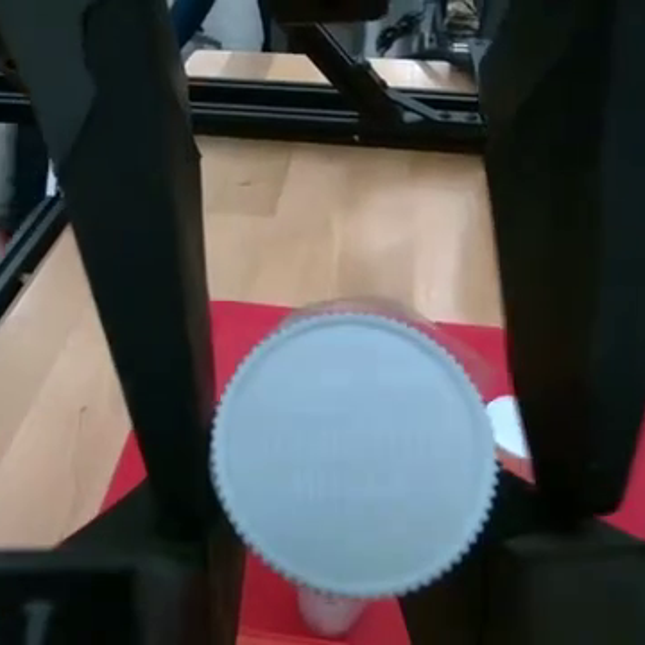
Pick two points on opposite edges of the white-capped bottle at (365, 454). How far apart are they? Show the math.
True span ≈ 2.7 cm
Opposite edges: (270, 334), (452, 565)
Apparent span = √((452 - 270)² + (565 - 334)²) = 294 px
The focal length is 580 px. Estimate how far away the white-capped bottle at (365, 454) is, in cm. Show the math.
Distance = focal length × true span / apparent span = 580 × 2.7 / 294 = 5.3 cm
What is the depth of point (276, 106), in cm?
51.8
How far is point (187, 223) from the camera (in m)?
0.06
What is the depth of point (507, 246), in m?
0.08
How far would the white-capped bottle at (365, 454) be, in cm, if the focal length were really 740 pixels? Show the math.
Distance = focal length × true span / apparent span = 740 × 2.7 / 294 = 6.8 cm
